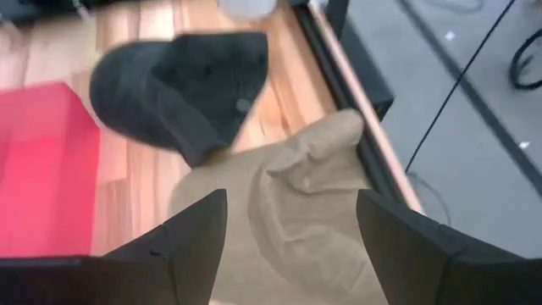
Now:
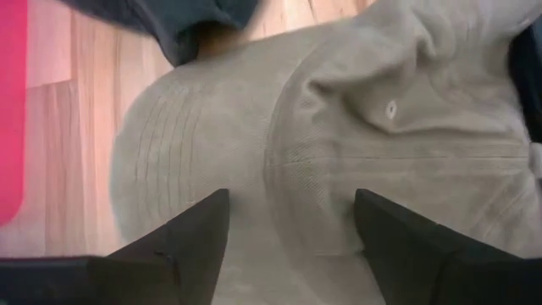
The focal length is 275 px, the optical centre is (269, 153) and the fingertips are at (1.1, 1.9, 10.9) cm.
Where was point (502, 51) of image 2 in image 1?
[353, 153]
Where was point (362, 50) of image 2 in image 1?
[286, 156]
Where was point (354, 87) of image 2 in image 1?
[285, 172]
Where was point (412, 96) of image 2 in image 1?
[315, 176]
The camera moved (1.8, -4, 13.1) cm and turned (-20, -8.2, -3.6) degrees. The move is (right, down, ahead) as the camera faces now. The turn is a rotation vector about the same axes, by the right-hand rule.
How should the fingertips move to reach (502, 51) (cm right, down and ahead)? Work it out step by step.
Same point in image 1: (353, 153)
Lens distortion: small
With the camera's turn undone = (353, 153) rotated by (20, 8.2, 3.6) degrees = (409, 57)
Shift in x = 409 - 502 = -93 px
Pixels from centre = 409 - 269 = 140 px
Depth = (focal length × move right - pixels from centre × move ahead) / shift = (275 × 1.8 - 140 × 13.1) / (-93) = (495 - 1834) / (-93) = -1339 / (-93) = 14.4 cm
Right of the camera ≈ 12.4 cm
Down from the camera ≈ -5.4 cm
Offset = (right, down, depth) - fingertips = (12.4, -5.4, 14.4) - (1.1, 1.9, 10.9) = (11.3, -7.3, 3.5) cm
Would closing now pinch that exact spot? no
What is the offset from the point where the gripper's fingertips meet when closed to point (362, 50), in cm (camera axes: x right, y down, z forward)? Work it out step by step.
Same point in image 1: (286, 156)
Lens distortion: small
With the camera's turn undone = (286, 156) rotated by (20, 8.2, 3.6) degrees = (332, 58)
Shift in x = 332 - 362 = -30 px
Pixels from centre = 332 - 269 = 63 px
Depth = (focal length × move right - pixels from centre × move ahead) / shift = (275 × 1.8 - 63 × 13.1) / (-30) = (495 - 825.3) / (-30) = -330.3 / (-30) = 11.0 cm
Right of the camera = (x - centre x) × depth / focal length = (362 - 269) × 11.0 / 275 = 3.7 cm
Down from the camera = (y - centre y) × depth / focal length = (50 - 153) × 11.0 / 275 = -4.1 cm
Offset = (right, down, depth) - fingertips = (3.7, -4.1, 11.0) - (1.1, 1.9, 10.9) = (2.6, -6.0, 0.1) cm
Would closing now pinch that exact spot? no
